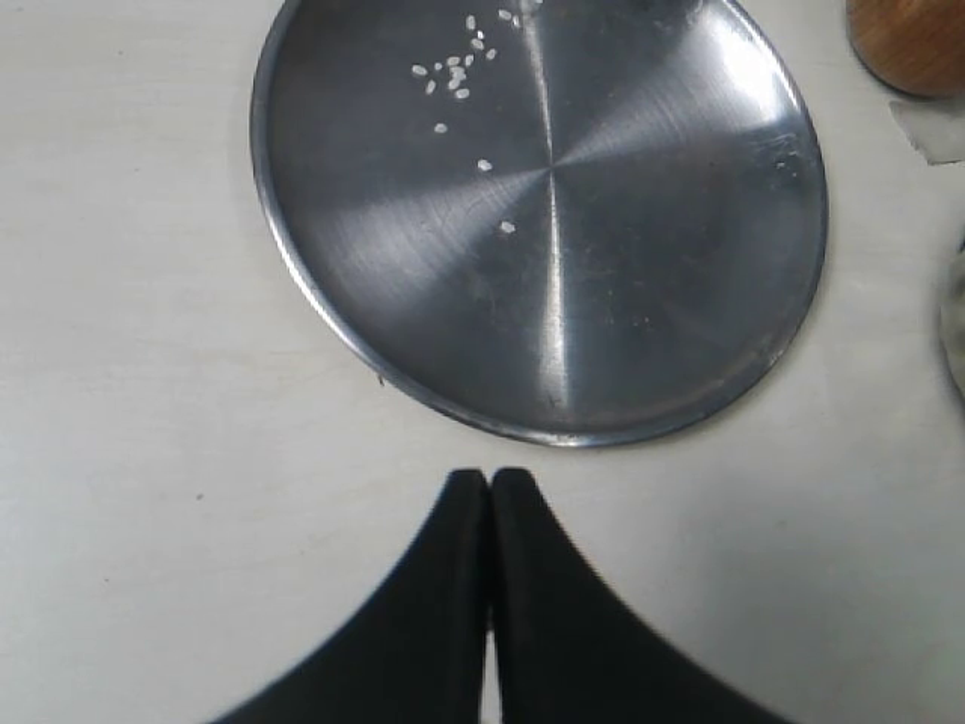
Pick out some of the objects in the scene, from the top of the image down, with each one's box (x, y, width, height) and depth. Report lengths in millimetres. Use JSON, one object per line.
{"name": "round metal tray", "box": [252, 0, 576, 446], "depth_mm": 255}
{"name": "brown wooden bowl", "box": [847, 0, 118, 97], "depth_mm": 282}
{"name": "gray tape piece", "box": [890, 97, 75, 67], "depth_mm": 314}

